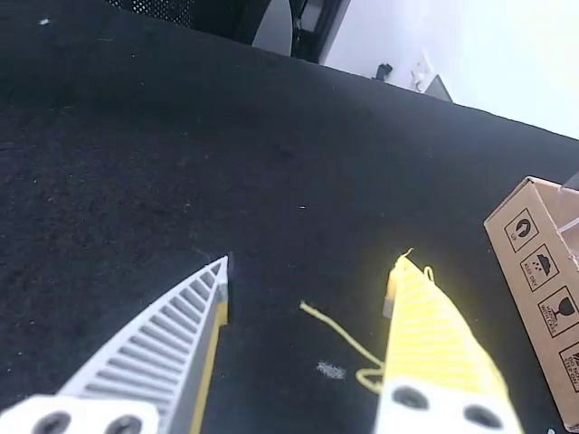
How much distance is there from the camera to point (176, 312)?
0.10m

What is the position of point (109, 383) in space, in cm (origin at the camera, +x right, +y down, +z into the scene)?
(-3.3, 3.4, 8.0)

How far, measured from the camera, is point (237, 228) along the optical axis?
23.9 cm

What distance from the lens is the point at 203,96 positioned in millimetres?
312

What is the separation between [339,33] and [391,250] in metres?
1.66

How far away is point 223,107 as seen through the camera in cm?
31.1

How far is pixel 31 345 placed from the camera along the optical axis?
0.17 m

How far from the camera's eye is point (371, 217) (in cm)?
27.9

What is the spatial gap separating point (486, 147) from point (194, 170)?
28.3 centimetres

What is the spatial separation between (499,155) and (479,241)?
131mm

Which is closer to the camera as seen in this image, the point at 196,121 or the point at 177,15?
the point at 196,121

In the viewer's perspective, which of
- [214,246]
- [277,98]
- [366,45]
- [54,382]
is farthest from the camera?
[366,45]

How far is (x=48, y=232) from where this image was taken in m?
0.20

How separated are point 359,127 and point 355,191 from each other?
8.2 centimetres

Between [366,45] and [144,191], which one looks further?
[366,45]

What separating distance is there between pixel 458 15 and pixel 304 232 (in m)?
1.54

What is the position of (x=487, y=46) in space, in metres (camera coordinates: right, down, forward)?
(0.656, -0.515, 1.297)

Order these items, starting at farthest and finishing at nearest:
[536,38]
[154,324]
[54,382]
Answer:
1. [536,38]
2. [54,382]
3. [154,324]

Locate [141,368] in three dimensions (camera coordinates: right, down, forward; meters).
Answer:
(-0.028, 0.032, 0.085)

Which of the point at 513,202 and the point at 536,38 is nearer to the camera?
the point at 513,202

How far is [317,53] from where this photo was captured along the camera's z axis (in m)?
1.79

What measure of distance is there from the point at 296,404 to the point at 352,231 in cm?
11.6

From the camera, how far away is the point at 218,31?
441 mm
